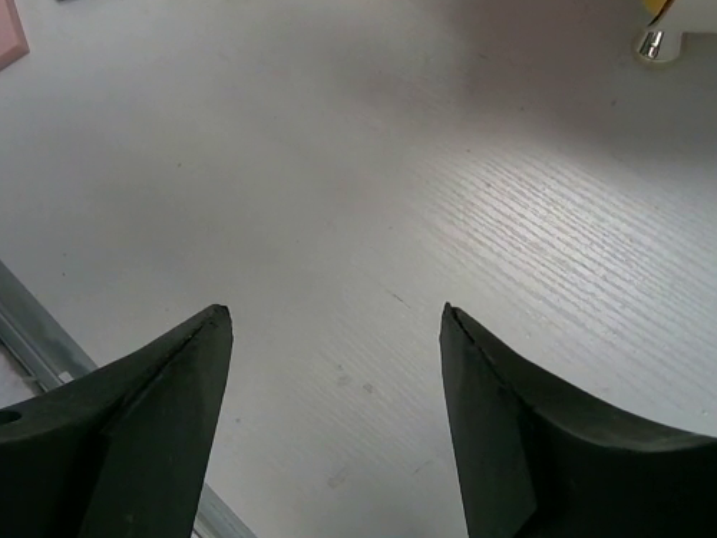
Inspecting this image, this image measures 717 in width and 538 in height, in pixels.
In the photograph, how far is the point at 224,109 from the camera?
365 mm

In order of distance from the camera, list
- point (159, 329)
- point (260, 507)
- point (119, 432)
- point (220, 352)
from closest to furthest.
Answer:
point (119, 432), point (220, 352), point (260, 507), point (159, 329)

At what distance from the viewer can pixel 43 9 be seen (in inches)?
16.53

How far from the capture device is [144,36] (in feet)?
1.28

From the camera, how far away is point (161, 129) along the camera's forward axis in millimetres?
376

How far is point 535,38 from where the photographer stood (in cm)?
31.8

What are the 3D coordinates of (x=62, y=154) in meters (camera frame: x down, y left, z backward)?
(-0.082, 0.211, -0.395)

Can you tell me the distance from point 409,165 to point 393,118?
0.03 m

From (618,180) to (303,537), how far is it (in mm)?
259

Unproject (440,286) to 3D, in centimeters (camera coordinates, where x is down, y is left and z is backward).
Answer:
(0.9, -4.6, -31.2)

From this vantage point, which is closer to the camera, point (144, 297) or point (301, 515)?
point (301, 515)

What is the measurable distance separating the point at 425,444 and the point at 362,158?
0.17 meters

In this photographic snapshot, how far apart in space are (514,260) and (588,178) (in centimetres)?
5.9

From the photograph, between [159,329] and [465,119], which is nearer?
[465,119]

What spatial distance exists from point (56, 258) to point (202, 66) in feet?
0.54

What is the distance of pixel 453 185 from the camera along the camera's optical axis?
31.8 centimetres

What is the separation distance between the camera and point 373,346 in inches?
12.49

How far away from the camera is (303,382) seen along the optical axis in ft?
1.07

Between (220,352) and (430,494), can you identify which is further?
(430,494)

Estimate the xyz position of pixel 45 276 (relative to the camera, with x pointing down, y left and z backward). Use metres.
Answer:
(0.005, 0.215, -0.383)

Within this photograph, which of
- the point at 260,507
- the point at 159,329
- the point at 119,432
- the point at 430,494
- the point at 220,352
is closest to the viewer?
the point at 119,432

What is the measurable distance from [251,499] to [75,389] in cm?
25.9

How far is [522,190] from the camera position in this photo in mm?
308
